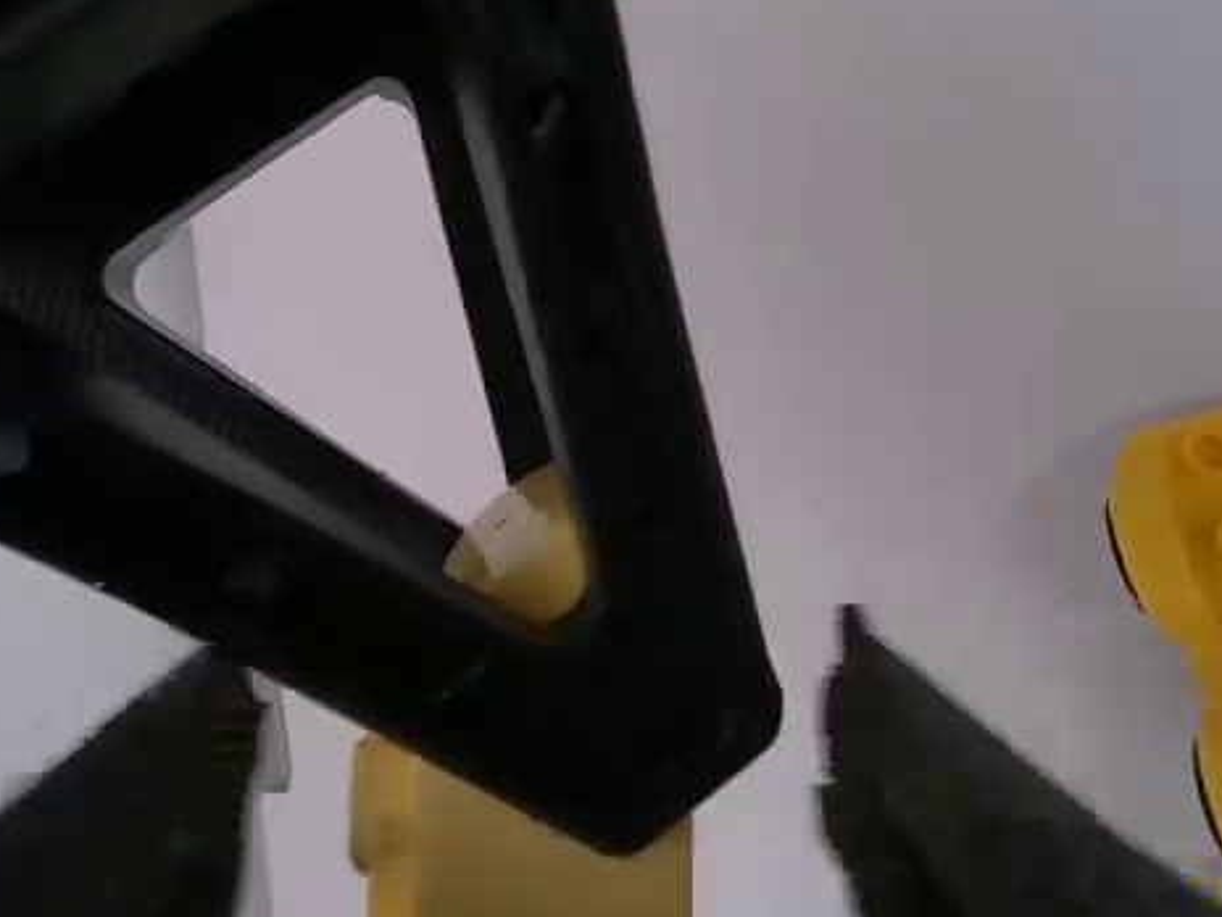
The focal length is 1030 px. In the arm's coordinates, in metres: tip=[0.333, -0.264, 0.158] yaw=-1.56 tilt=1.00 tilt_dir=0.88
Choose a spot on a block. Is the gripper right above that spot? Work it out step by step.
Block: pixel (522, 884)
Spot straight below the gripper: (1150, 557)
Offset right in the picture ≈ 0.003 m
Offset up in the picture ≈ -0.015 m
Picture right, in the arm's axes = (cos(yaw), sin(yaw)) = (cos(-1.56), sin(-1.56)) = (0.011, -1.000)
Picture up, in the arm's axes = (-sin(yaw), cos(yaw)) = (1.000, 0.011)
Move = offset right × picture right + offset up × picture up = 0.003 × (0.011, -1.000) + (-0.015) × (1.000, 0.011) = (-0.015, -0.003) m
Goal = tip + move = (0.333, -0.264) + (-0.015, -0.003) = (0.318, -0.267) m
Distance to move = √((-0.015)² + (-0.003)²) = 0.015 m
Lined up (within 0.02 m)? 0.015 < 0.02, so yes
